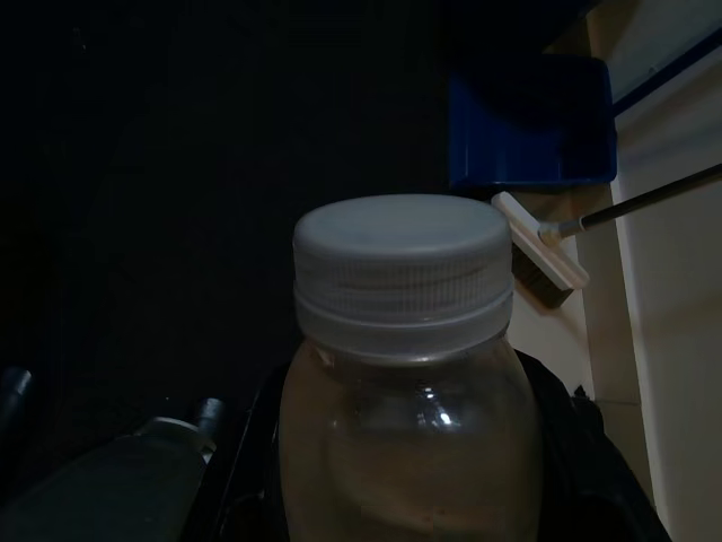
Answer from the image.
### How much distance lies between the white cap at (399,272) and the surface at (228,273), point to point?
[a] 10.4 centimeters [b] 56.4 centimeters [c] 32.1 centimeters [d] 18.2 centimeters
c

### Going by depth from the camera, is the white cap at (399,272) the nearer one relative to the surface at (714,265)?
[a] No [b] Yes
b

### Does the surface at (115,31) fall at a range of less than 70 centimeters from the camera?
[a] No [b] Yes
b

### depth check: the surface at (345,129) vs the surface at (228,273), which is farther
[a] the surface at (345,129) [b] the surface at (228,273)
a

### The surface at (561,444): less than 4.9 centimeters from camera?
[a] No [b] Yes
a

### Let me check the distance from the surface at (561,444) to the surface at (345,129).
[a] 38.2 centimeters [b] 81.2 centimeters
a

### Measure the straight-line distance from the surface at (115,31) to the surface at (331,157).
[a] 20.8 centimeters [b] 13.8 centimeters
a

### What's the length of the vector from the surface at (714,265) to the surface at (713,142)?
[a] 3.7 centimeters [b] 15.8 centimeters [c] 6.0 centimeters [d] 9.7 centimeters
d

